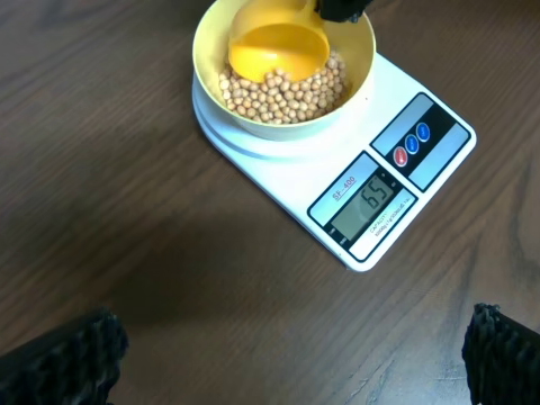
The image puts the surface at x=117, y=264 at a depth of 11 in.
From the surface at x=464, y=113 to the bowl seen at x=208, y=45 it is 9 in.
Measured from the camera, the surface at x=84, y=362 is 3 in away.
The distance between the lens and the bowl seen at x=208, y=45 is 10 in.
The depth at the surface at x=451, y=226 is 11 in.
